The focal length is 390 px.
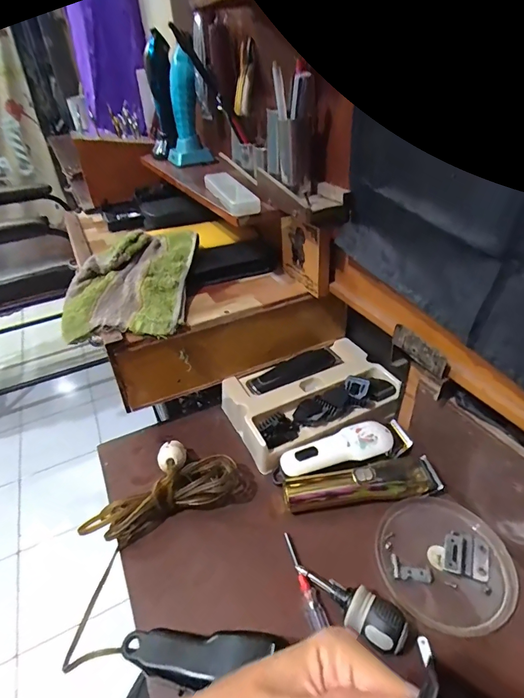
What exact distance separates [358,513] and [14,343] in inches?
87.54

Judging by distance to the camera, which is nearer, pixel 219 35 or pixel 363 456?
pixel 363 456

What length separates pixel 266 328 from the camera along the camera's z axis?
0.565m

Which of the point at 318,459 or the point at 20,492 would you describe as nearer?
the point at 318,459

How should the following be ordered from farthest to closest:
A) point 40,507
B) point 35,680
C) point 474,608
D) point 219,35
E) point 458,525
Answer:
point 40,507
point 35,680
point 219,35
point 458,525
point 474,608

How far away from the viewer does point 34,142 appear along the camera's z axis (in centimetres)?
227.8

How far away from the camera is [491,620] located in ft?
1.202

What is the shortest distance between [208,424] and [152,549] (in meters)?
0.191

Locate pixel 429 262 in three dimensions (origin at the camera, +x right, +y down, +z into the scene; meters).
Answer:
(0.155, -0.080, 0.357)

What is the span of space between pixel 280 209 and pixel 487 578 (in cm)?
46.3

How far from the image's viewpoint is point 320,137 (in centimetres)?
45.2

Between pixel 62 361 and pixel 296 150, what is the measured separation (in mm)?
2155

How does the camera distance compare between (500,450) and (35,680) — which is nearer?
(500,450)

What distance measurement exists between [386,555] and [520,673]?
13.3 cm

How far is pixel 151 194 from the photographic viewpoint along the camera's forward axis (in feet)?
2.990

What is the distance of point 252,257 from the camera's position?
627 millimetres

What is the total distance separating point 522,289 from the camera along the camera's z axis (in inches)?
11.11

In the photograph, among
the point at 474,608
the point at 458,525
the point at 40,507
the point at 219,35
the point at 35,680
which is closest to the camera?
the point at 474,608

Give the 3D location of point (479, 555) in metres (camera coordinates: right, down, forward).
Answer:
(0.232, 0.219, 0.411)

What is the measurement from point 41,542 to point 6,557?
0.107 metres

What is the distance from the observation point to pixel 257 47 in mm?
502

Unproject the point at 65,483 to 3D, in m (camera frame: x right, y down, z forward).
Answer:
(-0.753, 0.514, 1.478)

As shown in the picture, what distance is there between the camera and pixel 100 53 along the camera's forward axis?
1.282m
